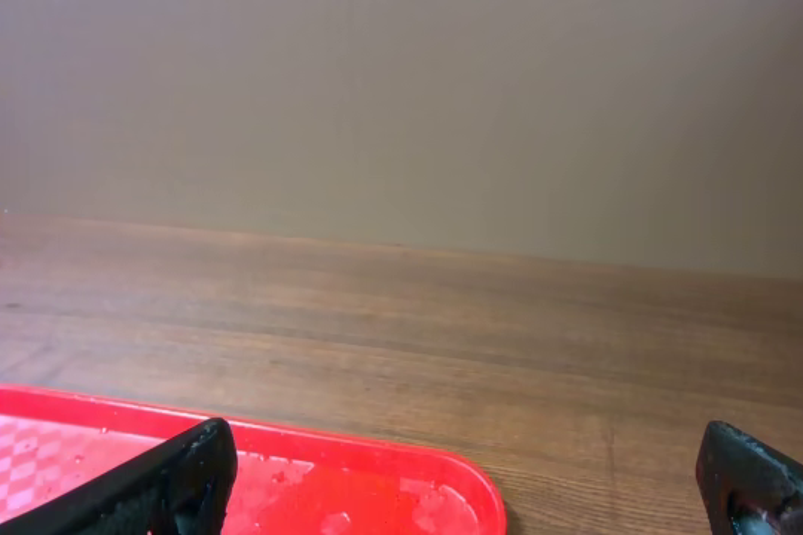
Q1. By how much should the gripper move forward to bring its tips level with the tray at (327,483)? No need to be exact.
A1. That'd be 14 cm.

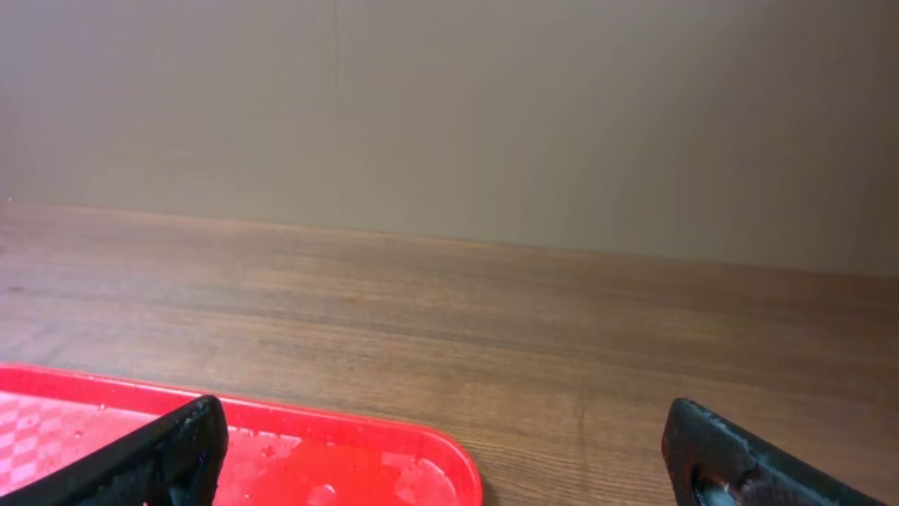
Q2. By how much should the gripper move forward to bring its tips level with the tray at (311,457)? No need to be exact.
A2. That'd be 14 cm.

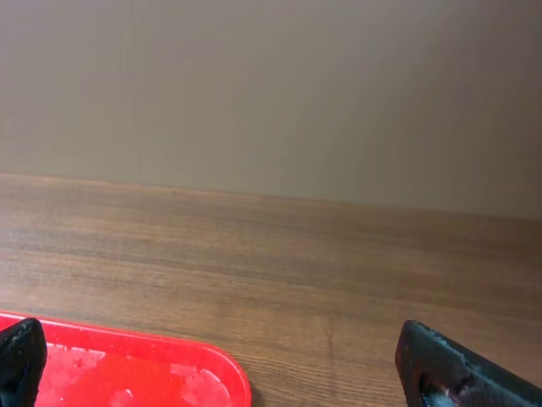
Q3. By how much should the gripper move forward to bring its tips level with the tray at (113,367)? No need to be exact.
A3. That'd be 14 cm.

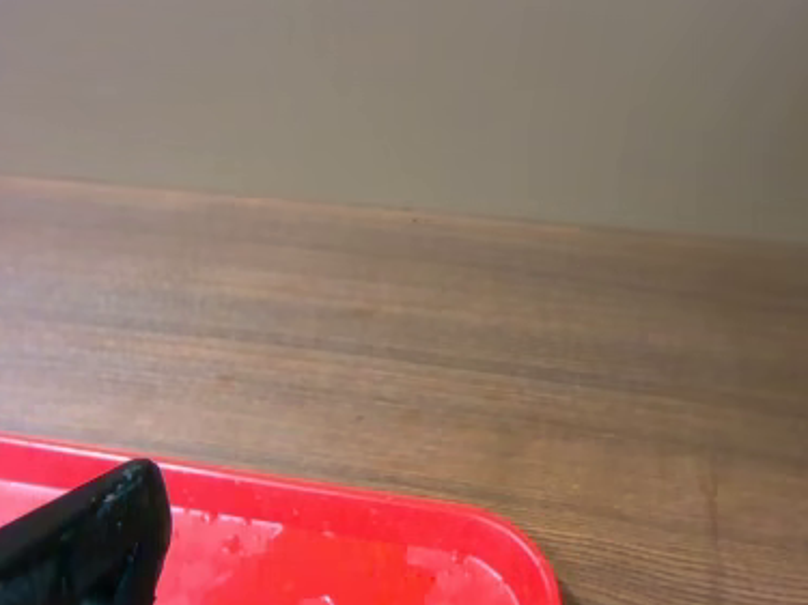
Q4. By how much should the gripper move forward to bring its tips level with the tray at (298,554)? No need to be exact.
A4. That'd be 14 cm.

